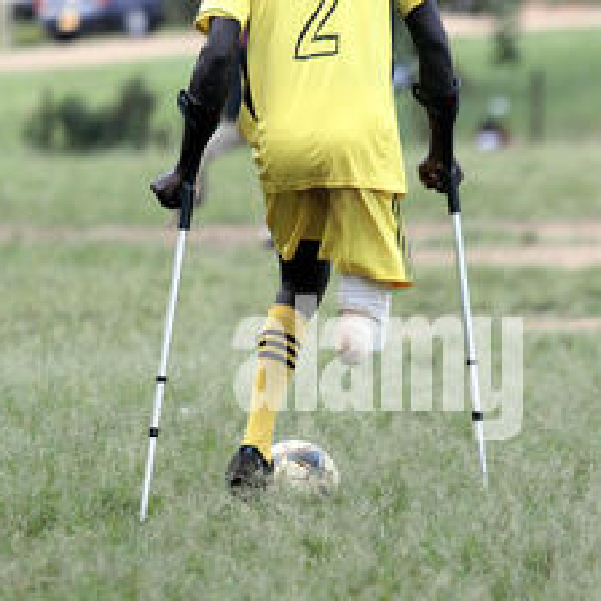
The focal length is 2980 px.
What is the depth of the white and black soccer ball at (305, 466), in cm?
1161.7
